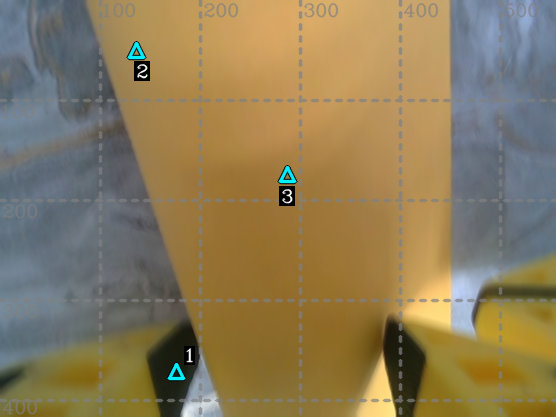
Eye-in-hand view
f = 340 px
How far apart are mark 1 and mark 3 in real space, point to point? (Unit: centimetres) 5.6 cm
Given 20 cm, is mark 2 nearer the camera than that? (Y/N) Y
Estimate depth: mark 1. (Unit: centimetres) 8.4 cm
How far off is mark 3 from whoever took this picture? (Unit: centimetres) 8.0 cm
